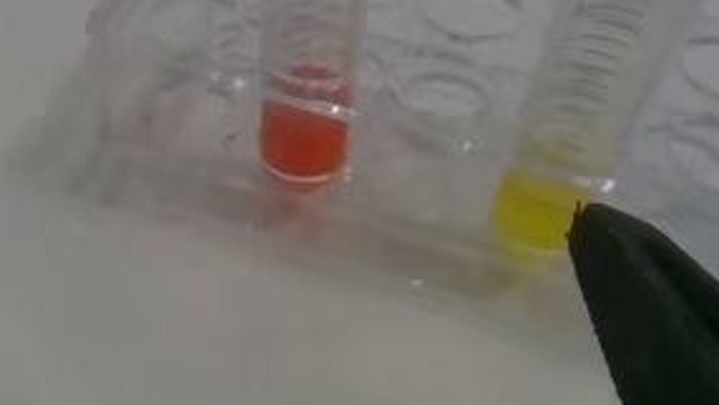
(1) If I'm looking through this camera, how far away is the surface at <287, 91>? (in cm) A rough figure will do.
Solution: 24 cm
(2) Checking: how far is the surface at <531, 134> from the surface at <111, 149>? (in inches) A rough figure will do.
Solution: 6 in
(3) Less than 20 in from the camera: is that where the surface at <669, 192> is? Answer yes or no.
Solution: Yes
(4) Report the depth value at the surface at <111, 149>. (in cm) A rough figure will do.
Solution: 29 cm
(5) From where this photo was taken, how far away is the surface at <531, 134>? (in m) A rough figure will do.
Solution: 0.24 m
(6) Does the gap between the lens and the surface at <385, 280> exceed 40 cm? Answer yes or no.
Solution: No
